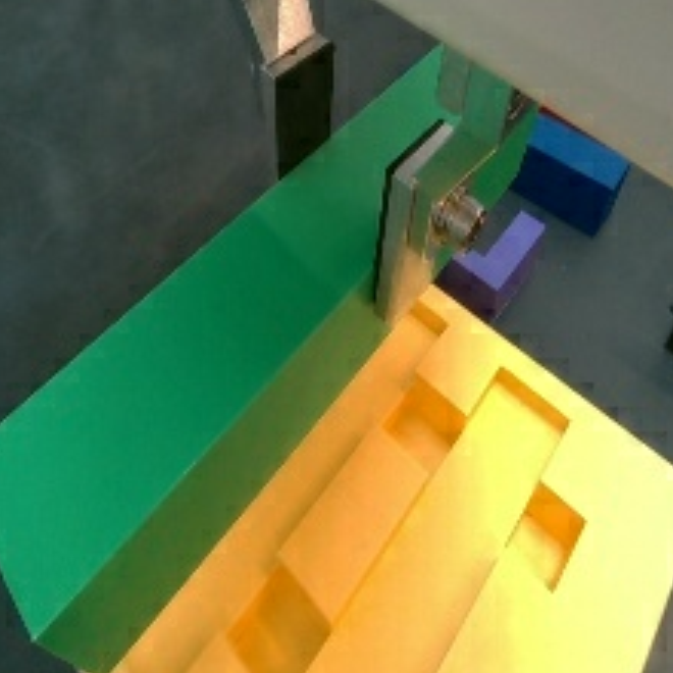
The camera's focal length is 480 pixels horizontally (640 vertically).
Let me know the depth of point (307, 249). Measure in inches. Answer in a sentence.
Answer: Point (307, 249) appears at a camera distance of 5.1in.
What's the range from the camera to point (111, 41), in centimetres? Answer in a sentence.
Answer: From the lens, point (111, 41) is about 32.9cm away.
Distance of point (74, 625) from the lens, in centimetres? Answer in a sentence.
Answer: The distance between the lens and point (74, 625) is 9.0cm.
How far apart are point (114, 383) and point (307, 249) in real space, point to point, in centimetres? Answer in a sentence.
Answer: In the real scene, point (114, 383) and point (307, 249) are separated by 5.5cm, point to point.
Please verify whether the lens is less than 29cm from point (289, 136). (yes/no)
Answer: Yes.
